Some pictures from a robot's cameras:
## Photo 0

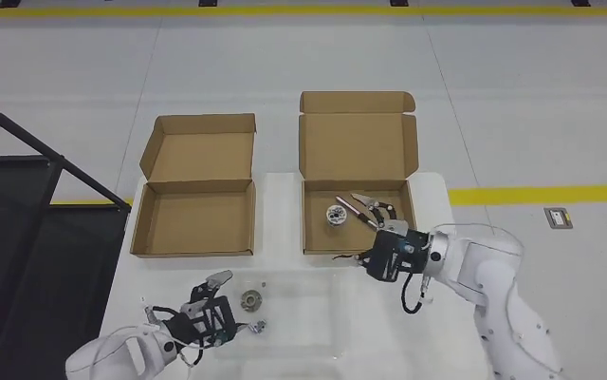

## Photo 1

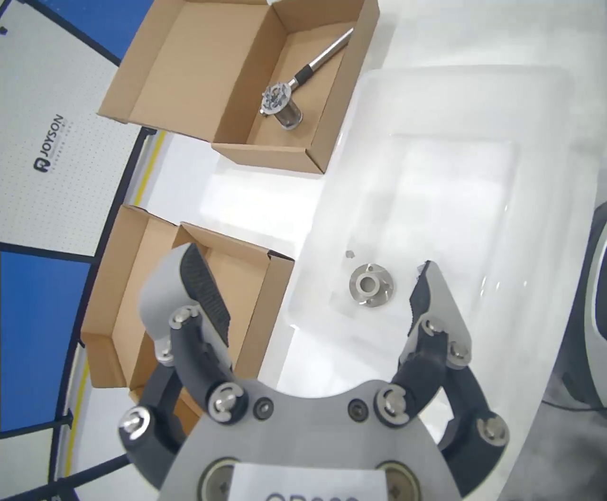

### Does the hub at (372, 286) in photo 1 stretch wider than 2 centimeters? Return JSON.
{"answer": true}

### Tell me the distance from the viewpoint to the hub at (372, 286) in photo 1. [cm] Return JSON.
{"answer_cm": 28.8}

